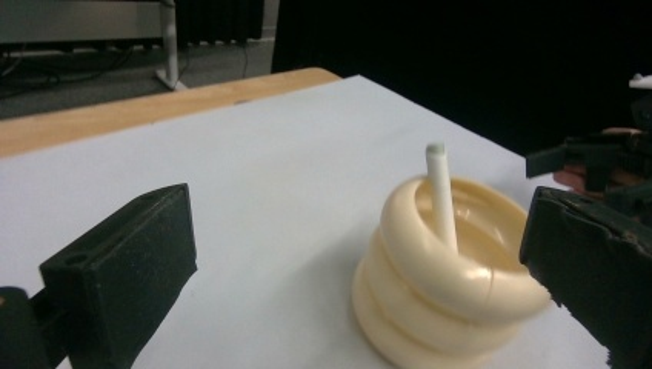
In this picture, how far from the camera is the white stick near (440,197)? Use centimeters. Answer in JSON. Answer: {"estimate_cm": 20.1}
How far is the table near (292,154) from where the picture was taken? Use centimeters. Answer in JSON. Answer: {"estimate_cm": 38.1}
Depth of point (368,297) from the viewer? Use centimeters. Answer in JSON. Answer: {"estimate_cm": 21.7}
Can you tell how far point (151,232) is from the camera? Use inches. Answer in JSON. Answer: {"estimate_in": 2.8}
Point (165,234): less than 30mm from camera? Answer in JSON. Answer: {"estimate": false}
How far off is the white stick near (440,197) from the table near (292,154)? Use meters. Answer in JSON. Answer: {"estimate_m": 0.214}
